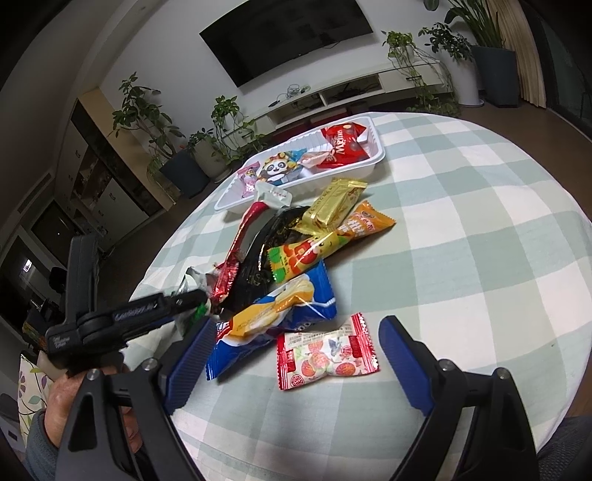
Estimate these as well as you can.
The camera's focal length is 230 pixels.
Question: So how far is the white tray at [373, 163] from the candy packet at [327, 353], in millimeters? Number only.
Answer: 208

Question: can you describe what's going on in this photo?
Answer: a gripper with dark jaws is reaching over a round table covered with a checked cloth, where a bunch of colorful snack packets are piled up. a white tray behind the pile holds a few more packets. in the background there's a living room with potted plants and a tv on the wall.

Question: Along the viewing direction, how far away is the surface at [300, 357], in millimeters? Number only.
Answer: 145

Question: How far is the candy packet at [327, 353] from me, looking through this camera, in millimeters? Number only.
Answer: 138

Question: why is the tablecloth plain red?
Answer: it isn't, it's pale green and white checks

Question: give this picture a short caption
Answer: a gripper hovering over a pile of colorful snack packets on a checked tablecloth.

